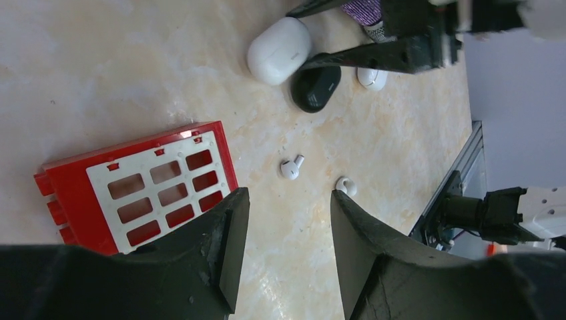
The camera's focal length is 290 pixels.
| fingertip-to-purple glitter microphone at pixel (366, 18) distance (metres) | 0.249 |
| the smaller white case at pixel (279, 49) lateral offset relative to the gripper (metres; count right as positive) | -0.006 |
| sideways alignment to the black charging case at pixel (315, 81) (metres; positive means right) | 0.025 |
